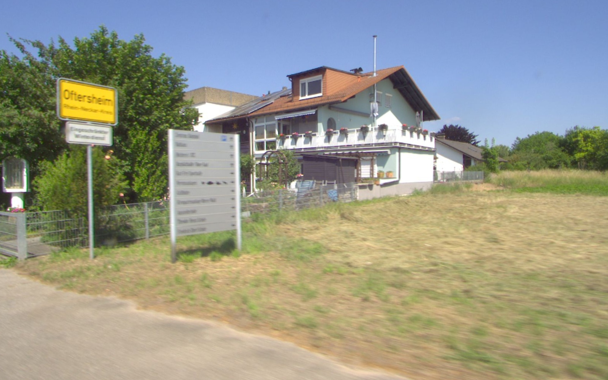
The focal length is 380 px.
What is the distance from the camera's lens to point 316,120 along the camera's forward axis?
2691cm

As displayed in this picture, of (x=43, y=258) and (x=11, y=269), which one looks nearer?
(x=11, y=269)

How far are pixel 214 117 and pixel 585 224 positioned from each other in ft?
95.4

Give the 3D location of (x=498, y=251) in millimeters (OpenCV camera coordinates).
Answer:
(4033, 1233, 7867)

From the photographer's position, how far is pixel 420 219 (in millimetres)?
12630

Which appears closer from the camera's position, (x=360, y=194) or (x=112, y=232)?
(x=112, y=232)

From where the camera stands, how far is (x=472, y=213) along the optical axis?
48.3 ft

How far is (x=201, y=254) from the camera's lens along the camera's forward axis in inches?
277

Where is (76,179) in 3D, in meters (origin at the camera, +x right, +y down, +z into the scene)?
(-4.77, -0.22, 7.80)

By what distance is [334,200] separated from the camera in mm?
15907

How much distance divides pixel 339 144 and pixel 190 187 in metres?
17.8

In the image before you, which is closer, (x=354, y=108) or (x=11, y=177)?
(x=11, y=177)

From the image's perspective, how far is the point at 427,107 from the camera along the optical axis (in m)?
32.7

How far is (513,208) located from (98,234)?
15.3 metres

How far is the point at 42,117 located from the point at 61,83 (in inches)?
177

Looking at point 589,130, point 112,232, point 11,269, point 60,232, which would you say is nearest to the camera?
point 11,269

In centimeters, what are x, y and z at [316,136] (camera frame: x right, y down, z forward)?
(84, -342, 2490)

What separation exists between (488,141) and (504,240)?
38.5 m

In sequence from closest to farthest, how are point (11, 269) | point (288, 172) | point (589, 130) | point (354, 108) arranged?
point (11, 269), point (288, 172), point (354, 108), point (589, 130)

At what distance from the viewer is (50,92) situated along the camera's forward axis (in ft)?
36.2

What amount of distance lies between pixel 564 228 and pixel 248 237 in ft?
28.9

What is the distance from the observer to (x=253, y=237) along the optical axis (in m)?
9.81

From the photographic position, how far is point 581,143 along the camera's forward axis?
5621 cm
